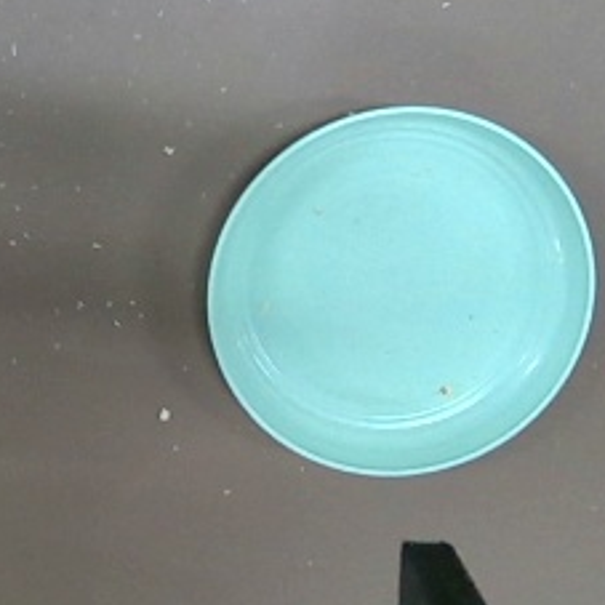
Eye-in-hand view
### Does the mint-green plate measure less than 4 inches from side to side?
No.

